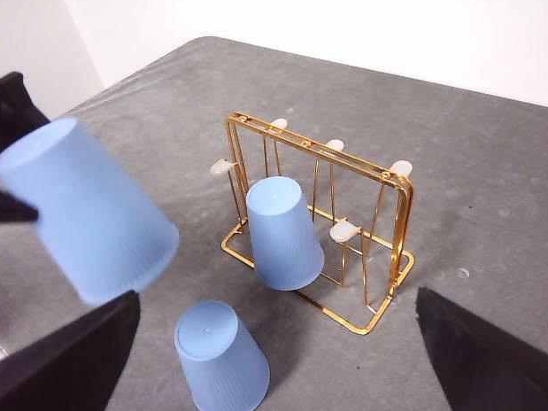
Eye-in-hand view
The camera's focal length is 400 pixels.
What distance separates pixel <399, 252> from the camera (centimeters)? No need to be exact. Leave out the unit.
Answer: 41
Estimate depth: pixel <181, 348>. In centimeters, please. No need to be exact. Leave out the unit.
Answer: 33
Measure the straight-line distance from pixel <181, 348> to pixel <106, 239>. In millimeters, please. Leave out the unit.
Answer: 128
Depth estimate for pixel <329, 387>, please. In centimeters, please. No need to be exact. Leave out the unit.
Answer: 40
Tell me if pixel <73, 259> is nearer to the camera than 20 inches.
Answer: Yep.
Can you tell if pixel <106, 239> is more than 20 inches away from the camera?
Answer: Nope.
